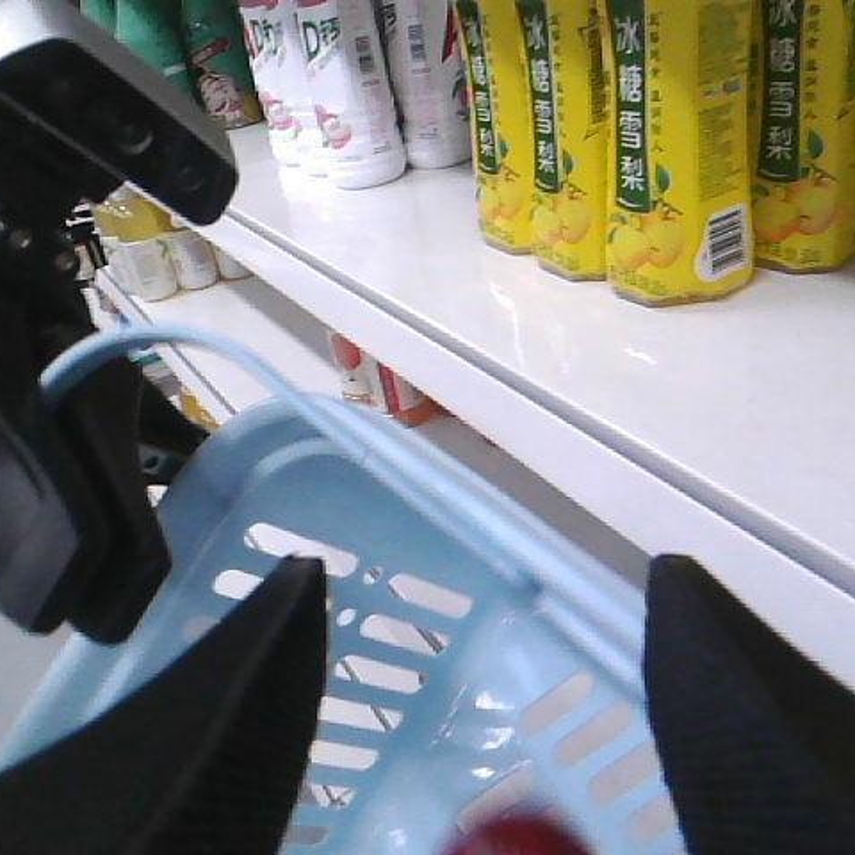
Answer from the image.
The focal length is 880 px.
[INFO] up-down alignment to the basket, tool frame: 18.0 cm down
